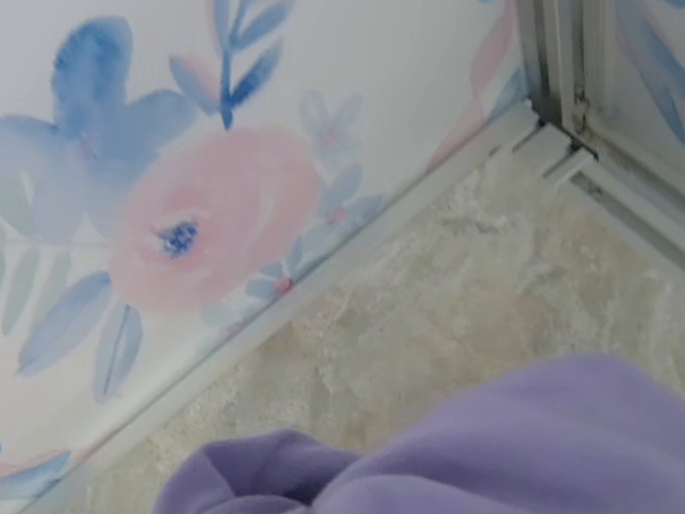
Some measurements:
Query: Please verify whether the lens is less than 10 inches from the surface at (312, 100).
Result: Nope
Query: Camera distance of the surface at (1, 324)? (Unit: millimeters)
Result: Approximately 380 millimeters
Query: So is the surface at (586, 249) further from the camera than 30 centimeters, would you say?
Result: Yep
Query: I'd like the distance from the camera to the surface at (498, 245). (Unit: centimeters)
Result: Approximately 44.7 centimeters
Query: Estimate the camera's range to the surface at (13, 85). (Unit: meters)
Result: Approximately 0.315 meters
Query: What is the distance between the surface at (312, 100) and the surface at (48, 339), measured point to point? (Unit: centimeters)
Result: Approximately 21.2 centimeters
